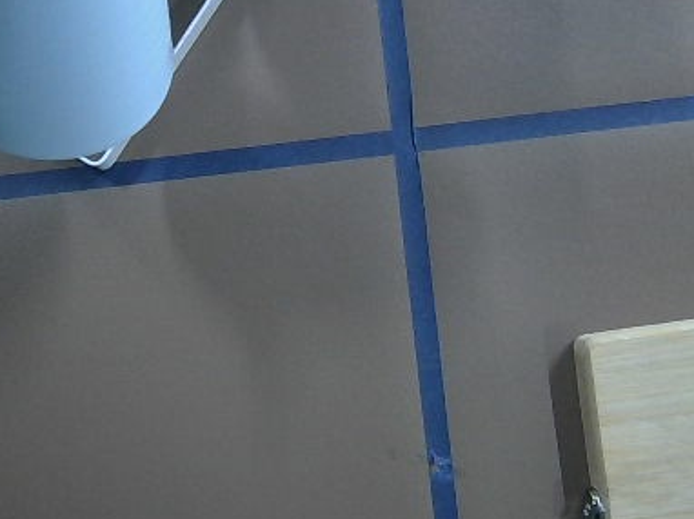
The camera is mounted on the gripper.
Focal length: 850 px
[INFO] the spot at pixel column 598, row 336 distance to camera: 346 mm
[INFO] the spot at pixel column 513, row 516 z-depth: 350 mm
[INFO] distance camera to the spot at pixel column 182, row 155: 348 mm
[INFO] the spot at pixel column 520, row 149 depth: 356 mm
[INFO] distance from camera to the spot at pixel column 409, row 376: 350 mm
